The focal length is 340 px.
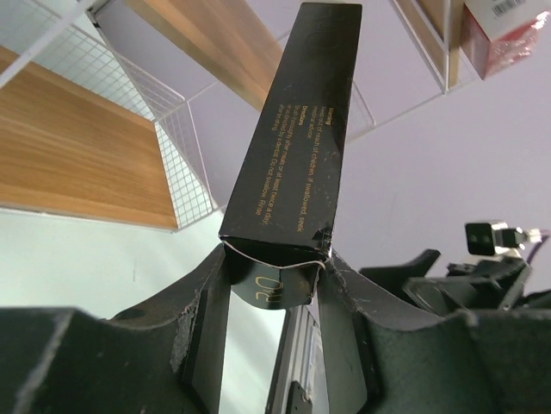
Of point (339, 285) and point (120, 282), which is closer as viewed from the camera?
point (339, 285)

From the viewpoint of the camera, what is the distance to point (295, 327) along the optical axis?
723 millimetres

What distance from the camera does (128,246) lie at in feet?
1.357

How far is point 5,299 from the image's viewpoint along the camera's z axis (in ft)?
0.906

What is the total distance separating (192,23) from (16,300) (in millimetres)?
267

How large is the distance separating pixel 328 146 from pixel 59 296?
308 millimetres

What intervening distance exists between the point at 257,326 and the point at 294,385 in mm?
132

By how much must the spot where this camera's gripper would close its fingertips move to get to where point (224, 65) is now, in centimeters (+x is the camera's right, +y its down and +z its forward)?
(-3.4, -11.3, 7.4)

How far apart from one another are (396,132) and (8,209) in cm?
56.8

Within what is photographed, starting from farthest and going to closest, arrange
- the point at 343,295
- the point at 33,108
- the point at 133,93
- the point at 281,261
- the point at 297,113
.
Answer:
1. the point at 133,93
2. the point at 33,108
3. the point at 297,113
4. the point at 281,261
5. the point at 343,295

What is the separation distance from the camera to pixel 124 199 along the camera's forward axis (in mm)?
422

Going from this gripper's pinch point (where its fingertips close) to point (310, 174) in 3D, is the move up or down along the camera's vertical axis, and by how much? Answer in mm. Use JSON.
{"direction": "up", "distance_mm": 31}

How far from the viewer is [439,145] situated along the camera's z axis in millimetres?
604

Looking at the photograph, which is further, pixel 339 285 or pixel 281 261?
pixel 281 261

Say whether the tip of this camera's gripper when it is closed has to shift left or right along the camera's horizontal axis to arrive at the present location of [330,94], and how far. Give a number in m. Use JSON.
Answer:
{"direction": "right", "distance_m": 0.026}

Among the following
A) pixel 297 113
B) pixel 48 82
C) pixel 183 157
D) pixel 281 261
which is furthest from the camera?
pixel 183 157

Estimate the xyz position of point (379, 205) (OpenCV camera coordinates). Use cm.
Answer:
(20.1, -0.8, 67.1)

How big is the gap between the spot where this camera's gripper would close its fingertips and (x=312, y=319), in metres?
0.723

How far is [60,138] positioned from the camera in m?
0.374

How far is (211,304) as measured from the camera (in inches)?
3.57

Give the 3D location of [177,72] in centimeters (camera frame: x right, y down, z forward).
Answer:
(-18.5, -25.2, 61.3)

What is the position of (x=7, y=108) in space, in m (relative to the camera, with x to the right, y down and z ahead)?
(-0.270, -0.100, 0.331)

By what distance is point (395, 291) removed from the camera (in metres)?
0.406

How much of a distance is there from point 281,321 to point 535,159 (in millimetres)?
556

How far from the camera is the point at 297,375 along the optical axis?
640 millimetres

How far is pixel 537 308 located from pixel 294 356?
0.439m

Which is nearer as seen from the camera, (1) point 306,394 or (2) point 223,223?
(2) point 223,223
